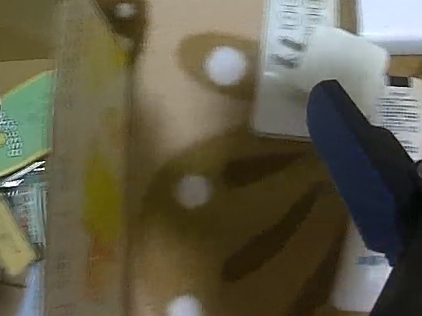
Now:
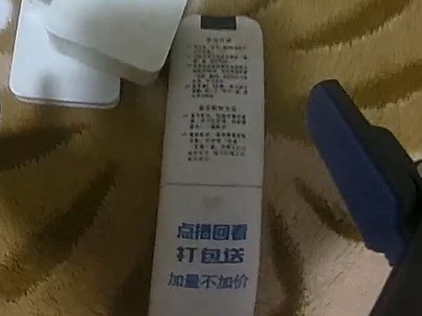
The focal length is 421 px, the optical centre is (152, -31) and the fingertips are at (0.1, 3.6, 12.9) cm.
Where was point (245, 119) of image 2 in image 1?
[416, 150]
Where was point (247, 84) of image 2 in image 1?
[418, 126]
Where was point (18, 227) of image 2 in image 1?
[242, 230]
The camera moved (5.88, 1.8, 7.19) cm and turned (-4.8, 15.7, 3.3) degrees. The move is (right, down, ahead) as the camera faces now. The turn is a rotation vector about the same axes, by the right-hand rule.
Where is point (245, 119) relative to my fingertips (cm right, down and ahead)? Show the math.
Match in image 1: (416, 150)
Lens distortion: too large to triangulate
Estimated depth ~ 15.5 cm
Right of the camera ~ 3.6 cm
Down from the camera ~ 5.9 cm
Offset = (right, down, depth) - fingertips = (3.6, 5.9, 15.5) - (0.1, 3.6, 12.9) = (3.5, 2.3, 2.6) cm
Is that point where the fingertips would close? no
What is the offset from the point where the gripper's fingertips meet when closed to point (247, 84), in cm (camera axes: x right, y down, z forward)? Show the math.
Match in image 1: (418, 126)
Lens distortion: too large to triangulate
Estimated depth ~ 16.4 cm
Right of the camera ~ 3.9 cm
Down from the camera ~ 4.7 cm
Offset = (right, down, depth) - fingertips = (3.9, 4.7, 16.4) - (0.1, 3.6, 12.9) = (3.8, 1.1, 3.5) cm
Is that point where the fingertips would close? no
